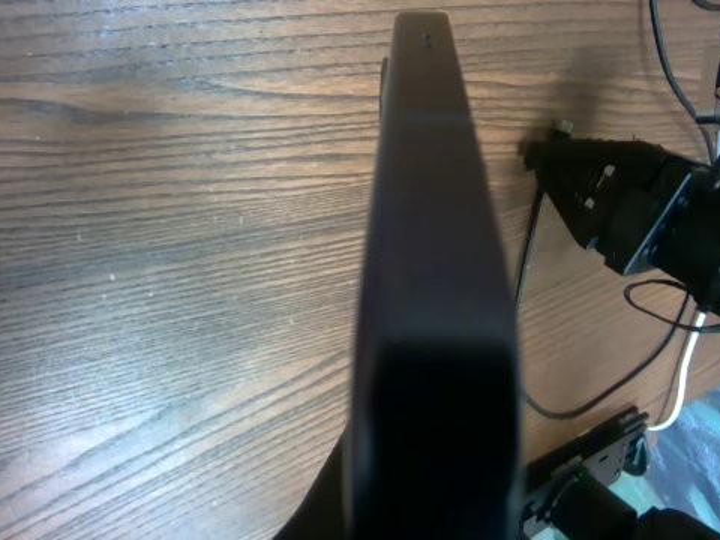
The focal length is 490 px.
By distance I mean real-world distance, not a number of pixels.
The distance separating the point at [666, 288] and the point at [155, 57] is roughly fifty-one centimetres.
The distance separating the point at [716, 101] and the point at [303, 390] is roughly twenty-nine centimetres.
The distance separating the point at [480, 80] and the point at [497, 176] is roughly seven centimetres.
In this image, the depth of the point at [666, 288] is roughly fifty centimetres.
From the lens, the point at [183, 117] is about twenty-two centimetres away.
In this image, the depth of the point at [480, 80] is roughly twenty-nine centimetres.
